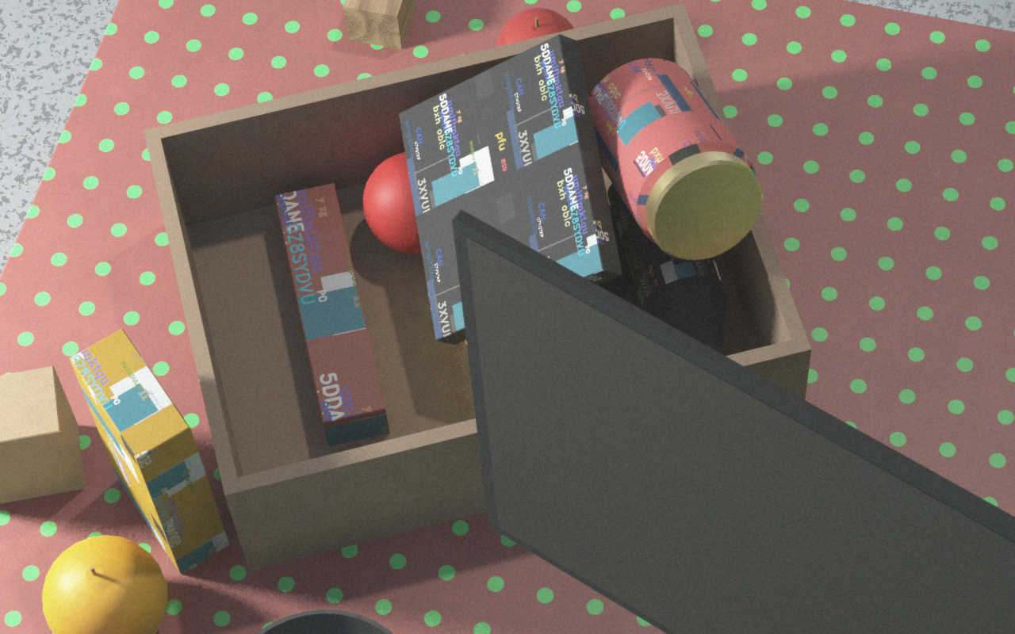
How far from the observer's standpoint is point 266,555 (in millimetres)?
1710

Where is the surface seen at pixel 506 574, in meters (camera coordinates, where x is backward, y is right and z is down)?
(-1.715, -0.001, 0.178)

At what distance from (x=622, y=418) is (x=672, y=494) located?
66 millimetres

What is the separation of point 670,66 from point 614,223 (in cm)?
14.7

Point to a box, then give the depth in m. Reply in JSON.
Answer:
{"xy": [331, 315], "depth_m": 1.778}

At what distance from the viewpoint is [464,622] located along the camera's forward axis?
5.572 ft

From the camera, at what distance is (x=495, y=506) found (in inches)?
61.64

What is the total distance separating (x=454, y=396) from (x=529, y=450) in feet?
1.077

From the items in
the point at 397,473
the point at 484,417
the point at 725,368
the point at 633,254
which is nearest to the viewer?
the point at 725,368

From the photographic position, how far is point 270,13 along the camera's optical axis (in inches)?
77.44

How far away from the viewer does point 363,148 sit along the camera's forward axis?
6.035 ft

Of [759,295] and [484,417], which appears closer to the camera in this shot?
[484,417]

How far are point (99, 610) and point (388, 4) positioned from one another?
54.3cm

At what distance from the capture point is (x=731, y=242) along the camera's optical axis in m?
1.676

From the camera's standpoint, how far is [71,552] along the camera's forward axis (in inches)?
65.38

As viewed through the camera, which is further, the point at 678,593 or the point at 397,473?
the point at 397,473

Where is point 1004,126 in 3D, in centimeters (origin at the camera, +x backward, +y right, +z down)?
(-188.2, 37.6, -14.4)

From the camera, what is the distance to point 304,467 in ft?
5.343
